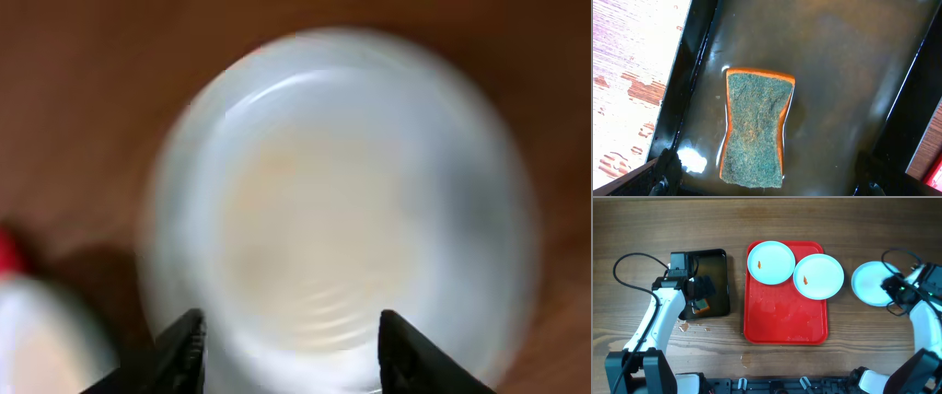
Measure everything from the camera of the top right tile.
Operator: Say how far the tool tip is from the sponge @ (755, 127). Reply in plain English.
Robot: From the fingertips, the distance to the sponge @ (755, 127) comes to 3.9 centimetres.
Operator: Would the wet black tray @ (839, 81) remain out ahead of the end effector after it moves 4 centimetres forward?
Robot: Yes.
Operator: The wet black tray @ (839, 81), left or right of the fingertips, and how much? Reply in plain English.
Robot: The side-to-side move that centers the gripper on the wet black tray @ (839, 81) is 6.5 centimetres right.
